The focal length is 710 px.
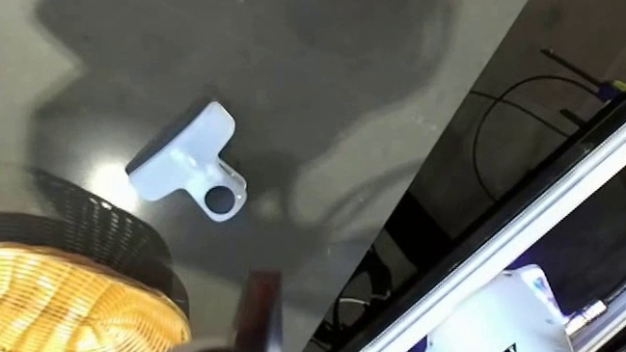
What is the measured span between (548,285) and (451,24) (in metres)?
0.449

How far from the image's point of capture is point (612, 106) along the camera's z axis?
2.629 feet

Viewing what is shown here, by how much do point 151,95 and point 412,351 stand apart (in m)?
0.501

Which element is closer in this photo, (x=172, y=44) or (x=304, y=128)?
(x=172, y=44)

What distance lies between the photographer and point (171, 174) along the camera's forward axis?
1.694 ft

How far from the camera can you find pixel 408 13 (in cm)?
53.8

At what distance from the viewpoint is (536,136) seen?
1.912 meters

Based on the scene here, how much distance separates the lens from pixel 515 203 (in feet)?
2.612

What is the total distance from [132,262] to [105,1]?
20.4cm

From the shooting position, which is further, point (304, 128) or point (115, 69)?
point (304, 128)

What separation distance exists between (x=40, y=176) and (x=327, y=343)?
0.503 m

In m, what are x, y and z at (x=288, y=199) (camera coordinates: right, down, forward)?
(-0.019, 0.019, 0.582)

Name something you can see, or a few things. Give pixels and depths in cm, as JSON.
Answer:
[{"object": "grey-white clip", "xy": [190, 163], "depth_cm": 51.5}, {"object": "wicker basket", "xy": [16, 326], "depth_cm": 54.9}]

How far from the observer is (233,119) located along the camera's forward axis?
531mm

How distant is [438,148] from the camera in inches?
70.55

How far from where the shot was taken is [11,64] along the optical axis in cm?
46.0

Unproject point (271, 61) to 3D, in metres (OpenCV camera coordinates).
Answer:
(-0.029, -0.082, 0.518)

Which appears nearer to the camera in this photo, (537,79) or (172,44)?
(172,44)
